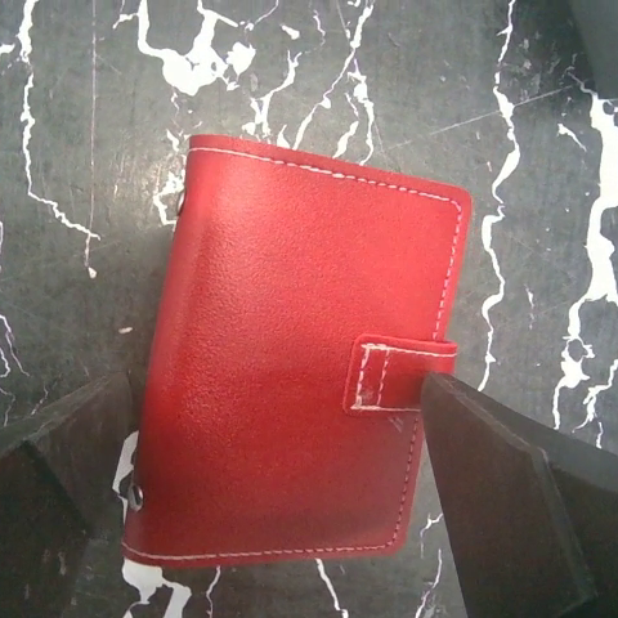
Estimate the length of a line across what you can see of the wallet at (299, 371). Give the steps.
True span ≈ 10.2 cm
Opposite edges: (265, 560), (337, 161)
Span in the image = √((337 - 265)² + (560 - 161)²) = 405 px
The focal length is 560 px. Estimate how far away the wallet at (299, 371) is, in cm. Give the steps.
Depth = focal length × true span / span in the image = 560 × 10.2 / 405 = 14.1 cm
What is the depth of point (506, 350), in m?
0.17
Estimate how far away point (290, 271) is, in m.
0.13
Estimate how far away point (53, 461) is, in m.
0.10
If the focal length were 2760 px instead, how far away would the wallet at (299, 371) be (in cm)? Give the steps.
Depth = focal length × true span / span in the image = 2760 × 10.2 / 405 = 69.5 cm
